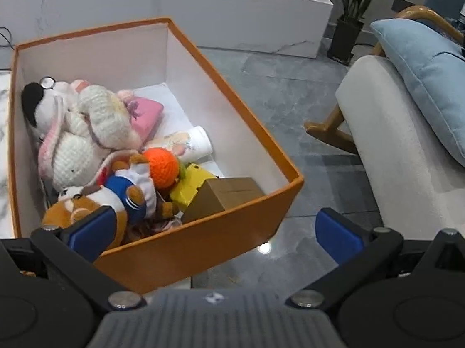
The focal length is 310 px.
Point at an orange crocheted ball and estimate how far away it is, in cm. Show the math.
Location: (163, 164)
Edges: (157, 147), (170, 186)
Apparent size = √((170 − 157)² + (186 − 147)²) = 41 px
Real size ≈ 4.1 cm
Depth = focal length × real size ÷ apparent size = 310 × 4.1 ÷ 41 = 31.0 cm
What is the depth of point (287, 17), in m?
1.305
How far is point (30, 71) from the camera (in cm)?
35.2
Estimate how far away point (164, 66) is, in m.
0.462
